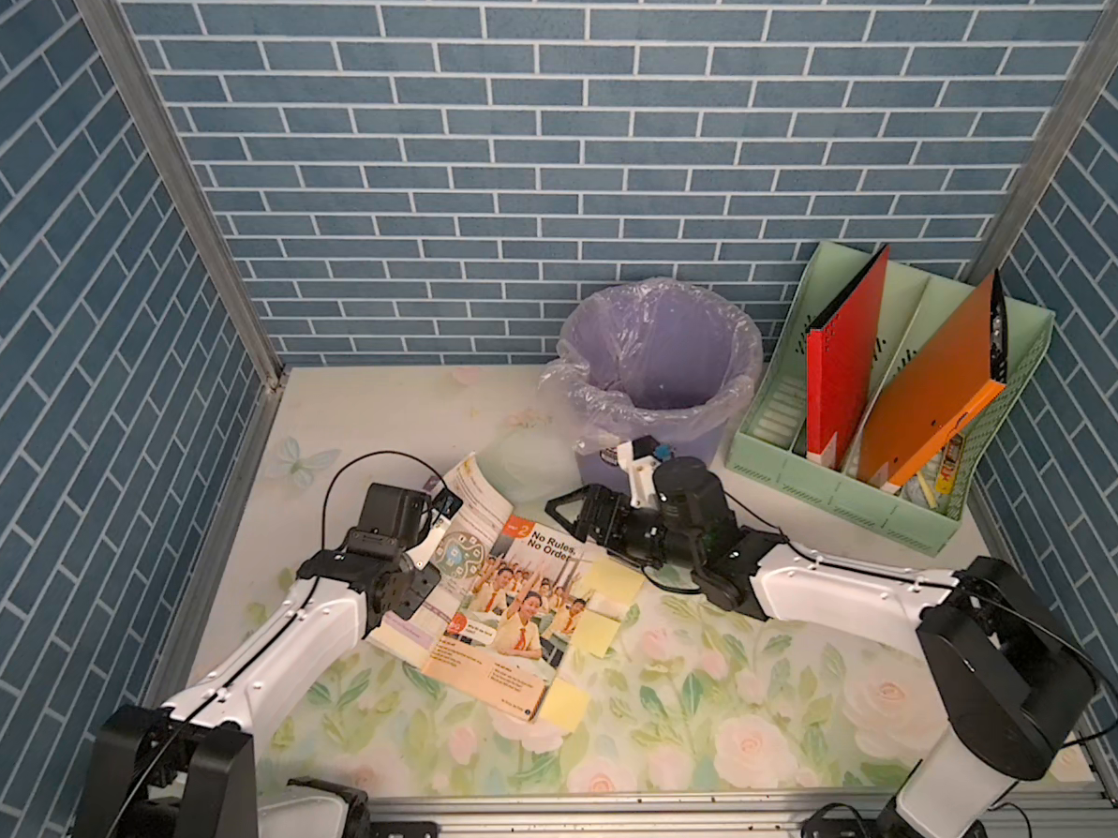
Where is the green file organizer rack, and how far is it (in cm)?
(879, 393), 114.4 cm
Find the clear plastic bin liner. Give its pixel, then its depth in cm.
(641, 358), 102.3 cm
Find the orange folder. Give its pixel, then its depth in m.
(958, 366), 0.795 m
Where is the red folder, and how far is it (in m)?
(843, 350), 0.908 m
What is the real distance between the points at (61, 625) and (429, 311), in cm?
67.1
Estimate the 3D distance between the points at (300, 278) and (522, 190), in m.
0.41
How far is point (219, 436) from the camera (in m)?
1.11
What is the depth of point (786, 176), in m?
0.99
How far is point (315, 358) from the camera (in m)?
1.25
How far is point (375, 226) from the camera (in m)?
1.05
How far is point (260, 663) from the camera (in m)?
0.50
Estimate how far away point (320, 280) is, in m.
1.12
